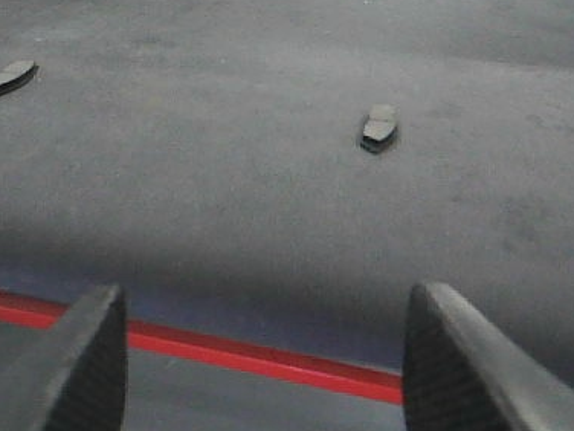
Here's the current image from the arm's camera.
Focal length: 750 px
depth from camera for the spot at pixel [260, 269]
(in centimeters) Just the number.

64.9

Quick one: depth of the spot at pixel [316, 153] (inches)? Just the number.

32.0

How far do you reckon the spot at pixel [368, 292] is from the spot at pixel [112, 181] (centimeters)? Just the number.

28.1

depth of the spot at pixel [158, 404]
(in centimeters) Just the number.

154.5

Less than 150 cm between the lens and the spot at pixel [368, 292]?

Yes

